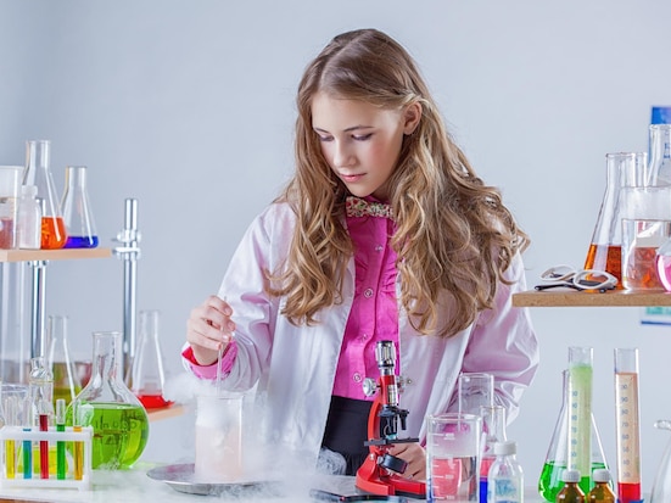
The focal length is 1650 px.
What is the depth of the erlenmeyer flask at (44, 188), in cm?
284.6
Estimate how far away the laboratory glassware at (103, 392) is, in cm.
225.8
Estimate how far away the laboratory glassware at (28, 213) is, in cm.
276.3
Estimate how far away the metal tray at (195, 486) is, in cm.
211.1
